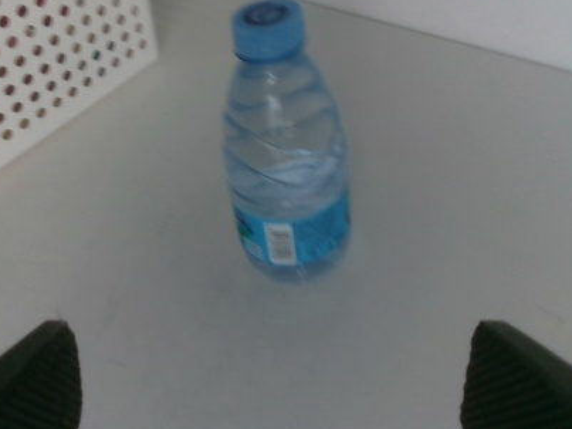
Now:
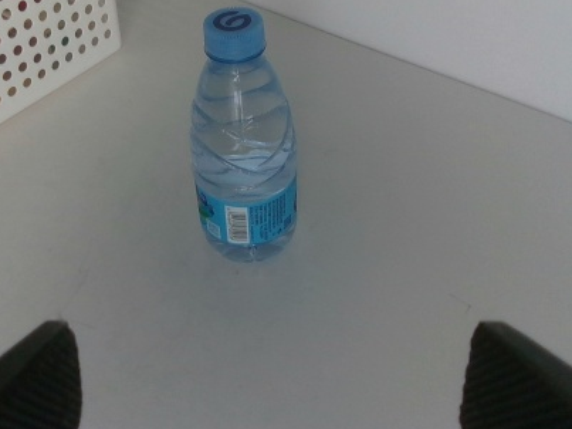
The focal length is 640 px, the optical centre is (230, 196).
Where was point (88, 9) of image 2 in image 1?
[120, 19]
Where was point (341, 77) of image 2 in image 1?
[398, 71]
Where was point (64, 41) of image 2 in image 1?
[95, 56]
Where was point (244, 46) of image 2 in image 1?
[279, 41]
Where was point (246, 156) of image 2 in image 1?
[286, 168]
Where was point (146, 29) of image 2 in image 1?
[184, 37]
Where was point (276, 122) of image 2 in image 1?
[321, 126]
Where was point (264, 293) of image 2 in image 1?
[320, 323]
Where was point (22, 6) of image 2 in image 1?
[47, 21]
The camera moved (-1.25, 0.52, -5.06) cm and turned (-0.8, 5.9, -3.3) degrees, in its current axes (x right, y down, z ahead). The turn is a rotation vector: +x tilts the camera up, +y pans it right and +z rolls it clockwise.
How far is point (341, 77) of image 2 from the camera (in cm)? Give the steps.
Match in image 1: (398, 71)
Lens distortion: small
Corrected for the turn = (398, 71) rotated by (0.8, -5.9, 3.3) degrees = (337, 72)
Parallax in y = 72 - 77 = -5 px, too small to triangulate
Estimated depth: about 58.7 cm
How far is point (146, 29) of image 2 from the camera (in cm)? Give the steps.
Match in image 1: (184, 37)
Lens distortion: small
Corrected for the turn = (184, 37) rotated by (0.8, -5.9, 3.3) degrees = (126, 21)
Parallax in x = 126 - 146 = -20 px
Pixels from centre = 126 - 230 = -104 px
Depth = (focal length * move right - pixels from centre * move ahead) / parallax = (640 * (-1.25) - (-104) * (-5.06)) / (-20) = (-800 - 526.24) / (-20) = -1326.24 / (-20) = 66.3 cm
